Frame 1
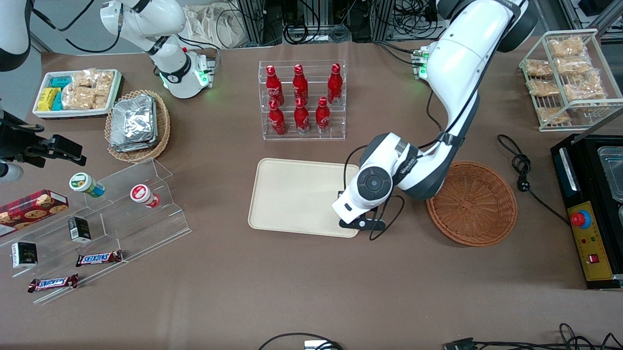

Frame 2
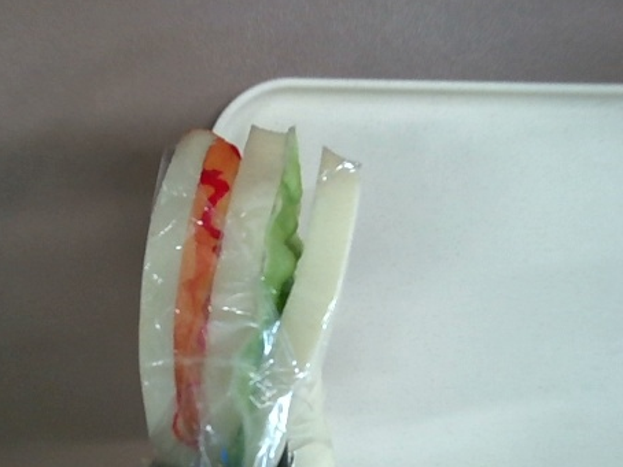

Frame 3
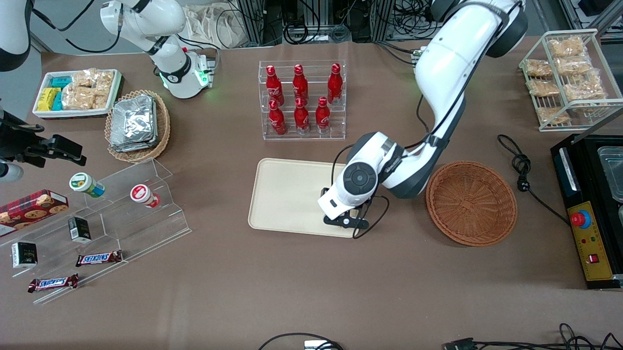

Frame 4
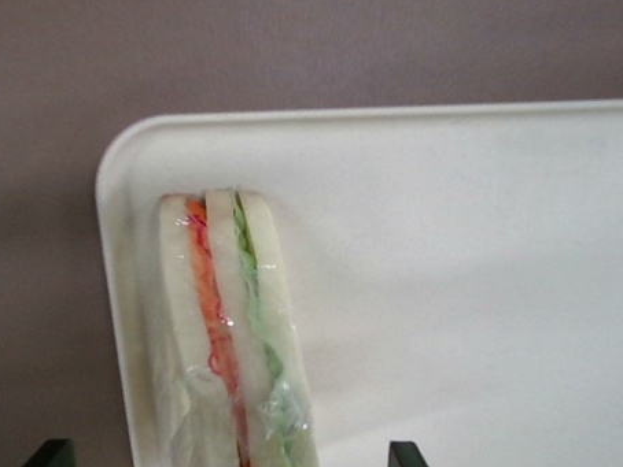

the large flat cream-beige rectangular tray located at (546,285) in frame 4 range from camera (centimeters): 26.9
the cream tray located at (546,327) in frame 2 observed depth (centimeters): 25.9
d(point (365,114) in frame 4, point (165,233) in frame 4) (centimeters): 10.1
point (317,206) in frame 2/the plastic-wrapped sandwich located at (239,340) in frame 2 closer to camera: plastic-wrapped sandwich located at (239,340) in frame 2
